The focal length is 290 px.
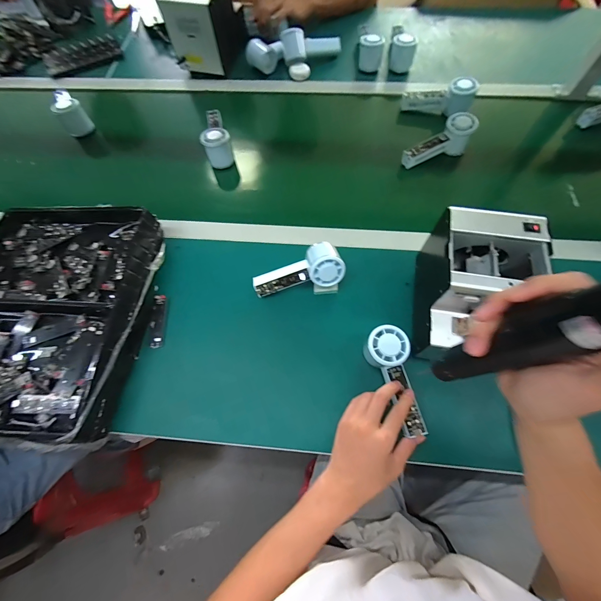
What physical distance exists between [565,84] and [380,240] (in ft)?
2.058

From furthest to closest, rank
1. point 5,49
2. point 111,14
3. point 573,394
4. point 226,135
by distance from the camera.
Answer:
point 111,14 → point 5,49 → point 226,135 → point 573,394

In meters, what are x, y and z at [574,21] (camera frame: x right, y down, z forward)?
(0.704, -0.717, 0.758)

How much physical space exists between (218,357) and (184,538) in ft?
2.801

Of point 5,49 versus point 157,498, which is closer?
point 5,49

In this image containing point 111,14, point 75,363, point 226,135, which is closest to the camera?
point 75,363

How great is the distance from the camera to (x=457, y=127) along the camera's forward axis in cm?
59.0

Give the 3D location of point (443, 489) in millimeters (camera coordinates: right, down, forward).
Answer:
(343, 454, 706)

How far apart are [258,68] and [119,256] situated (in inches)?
24.30

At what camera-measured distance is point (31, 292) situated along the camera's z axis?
19.02 inches

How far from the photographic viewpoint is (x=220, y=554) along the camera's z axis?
0.975 metres

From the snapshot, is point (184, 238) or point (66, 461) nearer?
point (184, 238)

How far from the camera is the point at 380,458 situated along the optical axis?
1.187ft

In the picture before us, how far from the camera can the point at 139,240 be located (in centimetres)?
50.3

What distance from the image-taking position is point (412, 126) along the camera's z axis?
74.3cm

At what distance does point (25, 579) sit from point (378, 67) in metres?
1.858

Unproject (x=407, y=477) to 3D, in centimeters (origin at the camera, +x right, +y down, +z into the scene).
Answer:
(27.4, 45.3, 75.6)

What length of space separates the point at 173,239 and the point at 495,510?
0.805m

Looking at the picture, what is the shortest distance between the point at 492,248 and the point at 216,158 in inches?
21.55

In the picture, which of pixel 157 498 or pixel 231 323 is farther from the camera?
pixel 157 498

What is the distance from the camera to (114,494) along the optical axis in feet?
3.290

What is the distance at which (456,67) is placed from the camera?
0.746 meters

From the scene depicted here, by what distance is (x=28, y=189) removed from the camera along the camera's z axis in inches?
60.61
